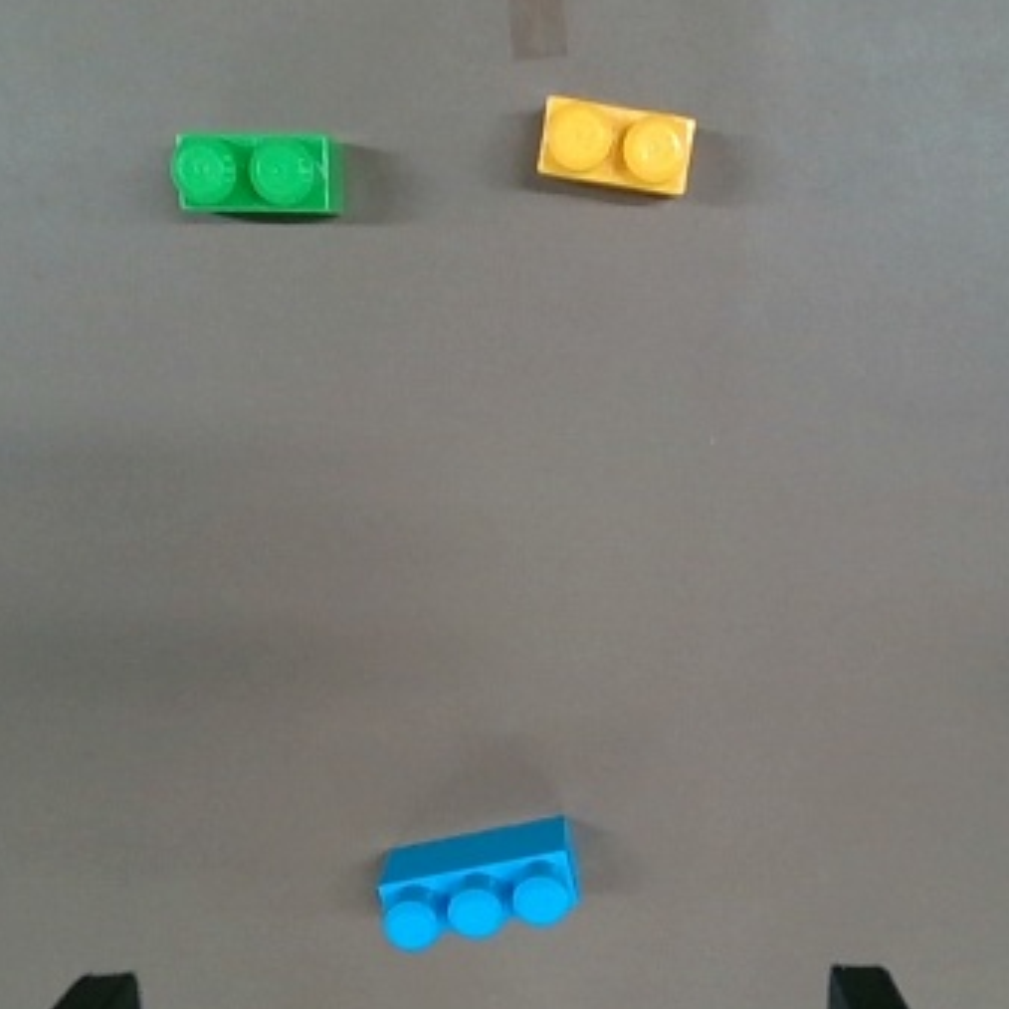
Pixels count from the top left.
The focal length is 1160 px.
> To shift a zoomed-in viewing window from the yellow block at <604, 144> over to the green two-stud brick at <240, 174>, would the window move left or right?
Left.
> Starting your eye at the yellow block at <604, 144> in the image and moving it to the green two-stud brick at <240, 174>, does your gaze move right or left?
Left.
